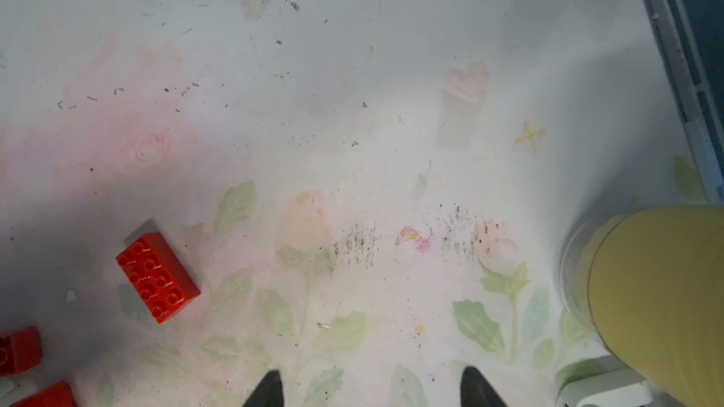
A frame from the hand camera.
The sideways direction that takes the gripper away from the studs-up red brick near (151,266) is right.
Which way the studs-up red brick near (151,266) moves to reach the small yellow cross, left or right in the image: right.
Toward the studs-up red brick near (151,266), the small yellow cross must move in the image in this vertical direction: down.
